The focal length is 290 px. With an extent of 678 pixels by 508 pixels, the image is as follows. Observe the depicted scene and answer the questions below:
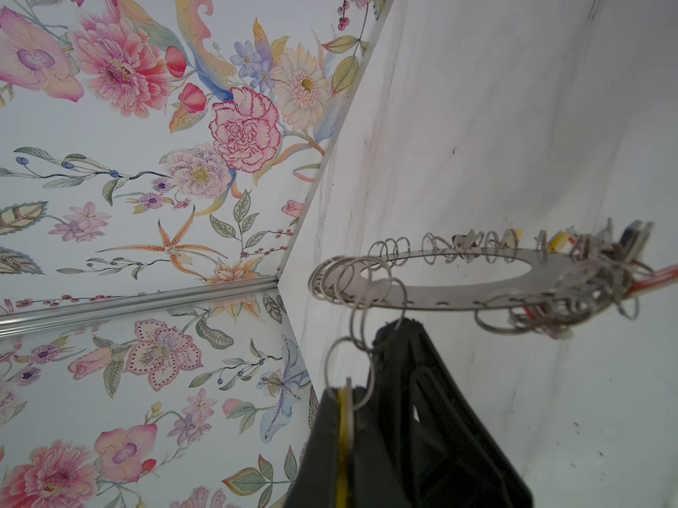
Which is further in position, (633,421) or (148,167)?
(148,167)

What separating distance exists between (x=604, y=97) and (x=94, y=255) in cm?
81.1

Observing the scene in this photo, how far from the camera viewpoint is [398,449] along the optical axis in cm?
8.9

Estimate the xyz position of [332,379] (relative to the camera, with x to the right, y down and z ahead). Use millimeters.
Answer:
(-13, 254, 630)

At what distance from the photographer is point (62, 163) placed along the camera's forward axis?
44.2 centimetres

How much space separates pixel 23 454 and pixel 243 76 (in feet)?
2.330

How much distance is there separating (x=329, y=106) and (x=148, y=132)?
32.1 centimetres

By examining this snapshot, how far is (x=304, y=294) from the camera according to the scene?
2.351 feet

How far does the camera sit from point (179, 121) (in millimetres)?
469

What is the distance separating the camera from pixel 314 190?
684 millimetres

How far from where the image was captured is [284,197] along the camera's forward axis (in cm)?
68.3

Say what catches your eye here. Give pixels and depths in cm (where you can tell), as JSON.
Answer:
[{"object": "yellow key tag", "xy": [344, 433], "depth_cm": 7.6}, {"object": "keyring disc", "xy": [452, 282]}]

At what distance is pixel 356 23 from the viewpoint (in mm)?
465

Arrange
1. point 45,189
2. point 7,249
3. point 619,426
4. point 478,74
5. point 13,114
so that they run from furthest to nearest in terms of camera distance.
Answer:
1. point 7,249
2. point 45,189
3. point 13,114
4. point 478,74
5. point 619,426

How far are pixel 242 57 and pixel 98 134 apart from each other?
250 mm

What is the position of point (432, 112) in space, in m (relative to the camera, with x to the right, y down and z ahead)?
(0.125, -0.179, 0.373)

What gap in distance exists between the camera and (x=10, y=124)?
383mm

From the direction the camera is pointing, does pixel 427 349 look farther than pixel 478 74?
No
